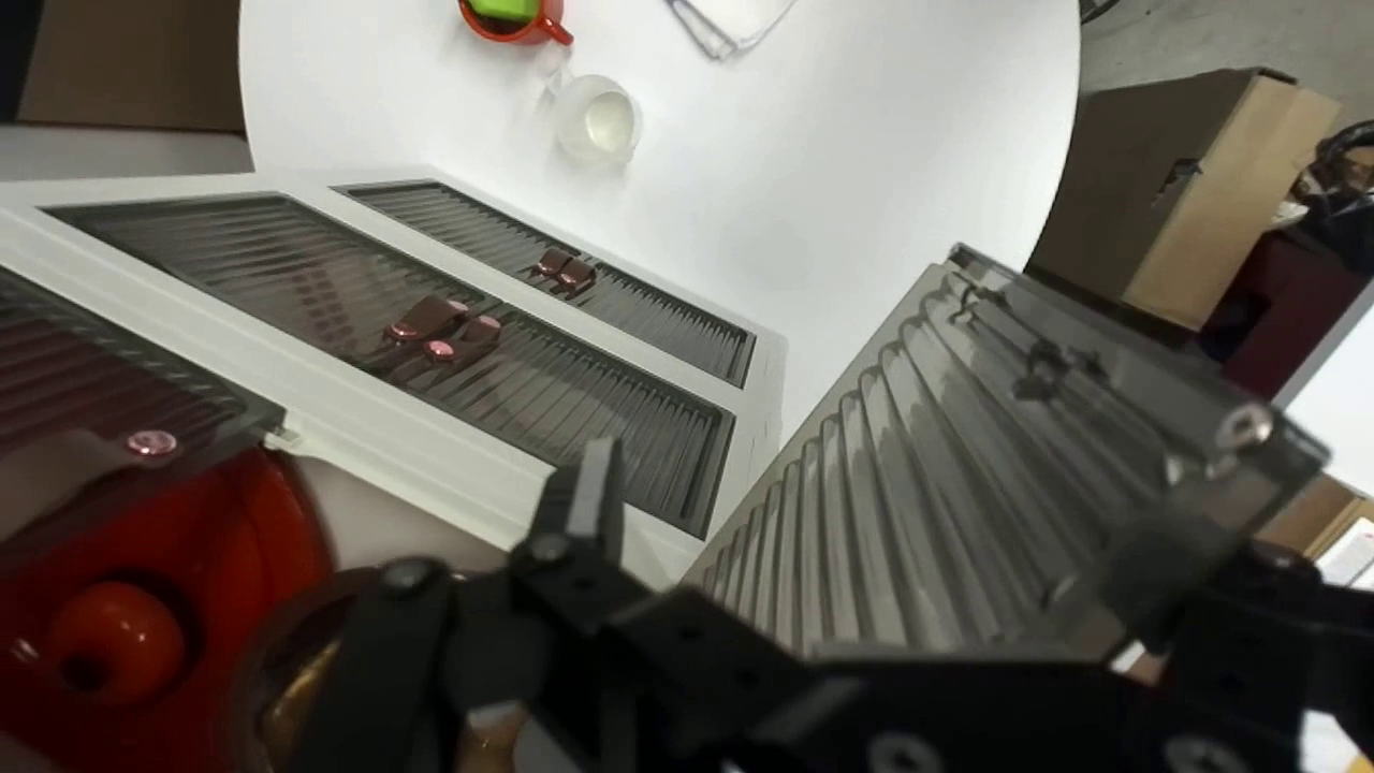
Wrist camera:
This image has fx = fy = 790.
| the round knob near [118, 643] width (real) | 6.5 cm. |
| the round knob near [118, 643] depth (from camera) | 40.3 cm. |
